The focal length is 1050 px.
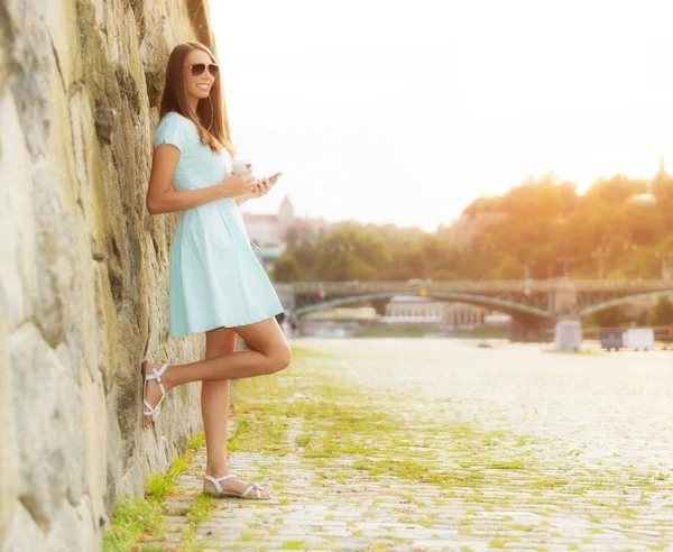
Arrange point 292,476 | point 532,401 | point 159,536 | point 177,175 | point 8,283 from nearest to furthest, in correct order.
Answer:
1. point 8,283
2. point 159,536
3. point 177,175
4. point 292,476
5. point 532,401

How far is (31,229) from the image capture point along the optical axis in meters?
2.36

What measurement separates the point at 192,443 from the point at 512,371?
1341 cm

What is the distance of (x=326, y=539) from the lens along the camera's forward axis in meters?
3.36

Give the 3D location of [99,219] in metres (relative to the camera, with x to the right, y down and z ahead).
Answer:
(-0.71, -0.17, 3.12)

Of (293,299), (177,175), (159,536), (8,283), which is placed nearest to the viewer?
(8,283)

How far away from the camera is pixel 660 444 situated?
6.45 metres

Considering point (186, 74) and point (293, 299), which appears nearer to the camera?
point (186, 74)

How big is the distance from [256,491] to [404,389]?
799 cm

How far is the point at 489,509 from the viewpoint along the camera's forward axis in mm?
3936

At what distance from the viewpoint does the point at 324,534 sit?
3432 mm

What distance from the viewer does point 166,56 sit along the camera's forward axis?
16.0 feet

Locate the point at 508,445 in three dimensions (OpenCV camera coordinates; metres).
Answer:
(1.01, 1.00, 6.16)

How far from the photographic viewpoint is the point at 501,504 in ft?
13.4

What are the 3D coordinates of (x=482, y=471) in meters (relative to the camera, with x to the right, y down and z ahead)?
(0.71, 0.94, 5.05)

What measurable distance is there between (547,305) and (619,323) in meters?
6.96

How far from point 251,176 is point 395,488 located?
155cm

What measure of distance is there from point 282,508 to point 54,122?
1877mm

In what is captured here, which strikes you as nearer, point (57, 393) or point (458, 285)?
point (57, 393)

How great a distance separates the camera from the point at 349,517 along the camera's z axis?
12.3ft

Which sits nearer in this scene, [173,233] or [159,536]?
[159,536]

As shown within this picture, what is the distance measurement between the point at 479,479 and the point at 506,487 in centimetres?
25

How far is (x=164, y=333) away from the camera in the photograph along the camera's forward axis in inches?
180
